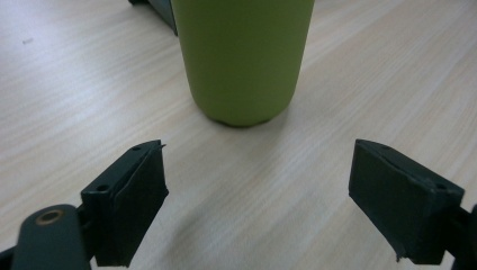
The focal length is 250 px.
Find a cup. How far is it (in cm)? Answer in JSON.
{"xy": [242, 36], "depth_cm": 11.0}
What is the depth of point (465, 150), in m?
0.147
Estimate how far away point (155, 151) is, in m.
0.090
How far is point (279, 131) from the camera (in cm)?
15.6
